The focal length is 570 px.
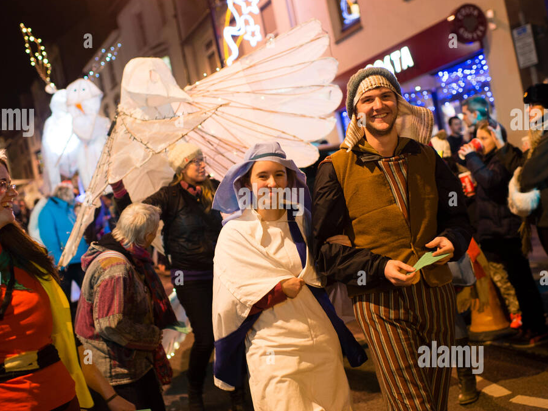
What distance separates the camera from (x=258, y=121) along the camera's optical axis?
4235mm

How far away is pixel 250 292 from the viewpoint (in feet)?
8.90

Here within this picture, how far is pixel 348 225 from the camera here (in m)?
2.83

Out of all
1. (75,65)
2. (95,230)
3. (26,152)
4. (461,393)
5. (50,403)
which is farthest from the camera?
(26,152)

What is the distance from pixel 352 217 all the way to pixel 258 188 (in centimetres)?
49

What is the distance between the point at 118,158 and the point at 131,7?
28149 millimetres

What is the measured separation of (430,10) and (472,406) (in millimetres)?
9559

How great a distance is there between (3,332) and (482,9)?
1034 centimetres

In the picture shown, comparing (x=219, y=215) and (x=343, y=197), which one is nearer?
(x=343, y=197)

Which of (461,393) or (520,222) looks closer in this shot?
(461,393)

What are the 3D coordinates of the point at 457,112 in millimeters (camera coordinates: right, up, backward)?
(3889, 1978, -12241)

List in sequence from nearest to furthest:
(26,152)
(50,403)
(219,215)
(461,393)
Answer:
1. (50,403)
2. (461,393)
3. (219,215)
4. (26,152)

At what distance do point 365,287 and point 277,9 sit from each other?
53.2 ft

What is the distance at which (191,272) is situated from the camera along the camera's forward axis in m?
4.74

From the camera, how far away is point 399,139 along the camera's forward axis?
2888 millimetres

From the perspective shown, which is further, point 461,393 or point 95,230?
point 95,230

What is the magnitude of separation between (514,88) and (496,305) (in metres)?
5.77

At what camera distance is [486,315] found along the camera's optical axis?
567 centimetres

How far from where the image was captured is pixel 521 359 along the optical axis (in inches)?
189

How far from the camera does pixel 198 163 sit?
4.84m

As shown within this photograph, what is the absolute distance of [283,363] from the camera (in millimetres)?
2685

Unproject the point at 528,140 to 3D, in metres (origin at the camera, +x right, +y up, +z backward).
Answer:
(2.26, 0.57, -5.10)

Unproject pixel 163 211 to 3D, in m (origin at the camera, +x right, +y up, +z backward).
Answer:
(-0.92, -0.05, -4.78)
